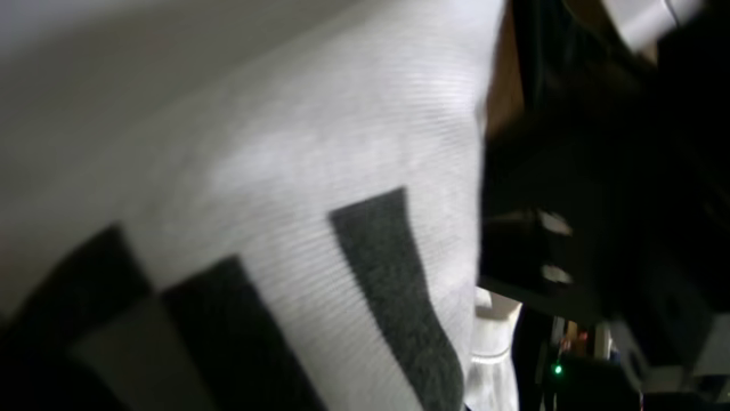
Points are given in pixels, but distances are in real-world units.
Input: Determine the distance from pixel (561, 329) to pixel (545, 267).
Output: 11.5 inches
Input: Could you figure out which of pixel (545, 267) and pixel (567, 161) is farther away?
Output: pixel (545, 267)
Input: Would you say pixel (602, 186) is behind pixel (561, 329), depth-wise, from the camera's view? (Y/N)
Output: N
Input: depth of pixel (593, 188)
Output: 3.5 inches
